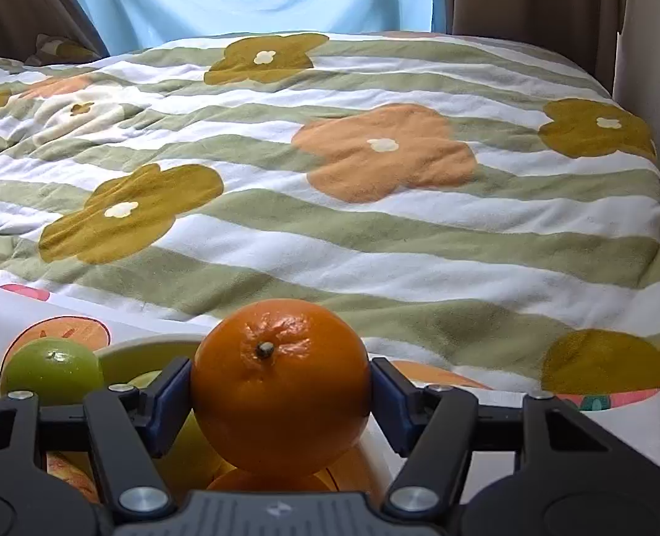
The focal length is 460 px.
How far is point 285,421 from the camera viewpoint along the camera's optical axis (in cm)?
11.2

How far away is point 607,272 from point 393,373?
47.2cm

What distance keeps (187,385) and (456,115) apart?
729mm

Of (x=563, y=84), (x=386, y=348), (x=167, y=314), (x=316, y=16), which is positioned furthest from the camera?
(x=316, y=16)

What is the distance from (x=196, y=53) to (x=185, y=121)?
33.4 cm

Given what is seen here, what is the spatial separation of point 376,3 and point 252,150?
0.84 meters

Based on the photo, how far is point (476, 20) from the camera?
106.2cm

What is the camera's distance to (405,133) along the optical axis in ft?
2.32

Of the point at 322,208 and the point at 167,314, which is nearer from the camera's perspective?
the point at 167,314

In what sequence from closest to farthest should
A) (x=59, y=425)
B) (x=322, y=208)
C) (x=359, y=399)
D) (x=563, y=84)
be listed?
1. (x=59, y=425)
2. (x=359, y=399)
3. (x=322, y=208)
4. (x=563, y=84)

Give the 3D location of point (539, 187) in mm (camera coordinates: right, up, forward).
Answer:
(297, 110, 595)

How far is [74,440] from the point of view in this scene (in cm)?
7.8

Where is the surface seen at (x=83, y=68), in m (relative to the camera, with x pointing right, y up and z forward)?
(-0.687, 0.574, 1.085)

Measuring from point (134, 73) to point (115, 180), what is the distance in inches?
18.35

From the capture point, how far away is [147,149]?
0.77m

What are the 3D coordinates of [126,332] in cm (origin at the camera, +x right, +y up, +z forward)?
(-12.4, -4.0, 26.2)

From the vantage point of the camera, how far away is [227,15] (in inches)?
50.72

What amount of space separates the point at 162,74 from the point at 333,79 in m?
0.44

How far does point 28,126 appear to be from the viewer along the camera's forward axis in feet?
2.90

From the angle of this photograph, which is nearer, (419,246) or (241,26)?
(419,246)

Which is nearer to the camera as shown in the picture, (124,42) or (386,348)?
(386,348)

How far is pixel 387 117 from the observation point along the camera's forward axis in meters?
0.75

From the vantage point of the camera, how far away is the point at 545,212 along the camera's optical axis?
1.830ft
